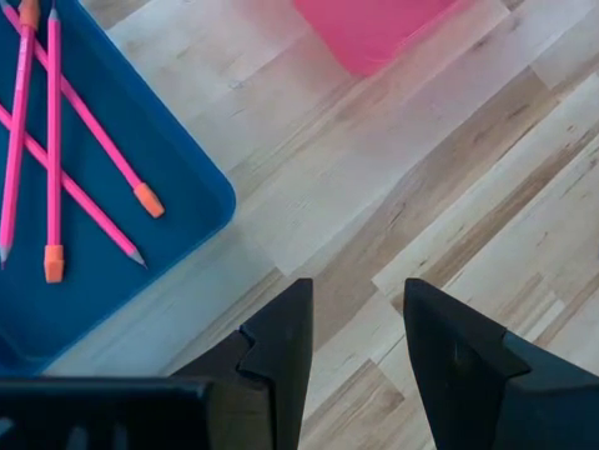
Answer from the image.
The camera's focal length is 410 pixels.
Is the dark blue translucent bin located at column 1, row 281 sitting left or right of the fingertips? left
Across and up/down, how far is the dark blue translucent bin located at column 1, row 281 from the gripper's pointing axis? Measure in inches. 9.1 in to the left and 2.7 in down
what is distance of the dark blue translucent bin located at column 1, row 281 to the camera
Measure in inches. roughly 10.6 in
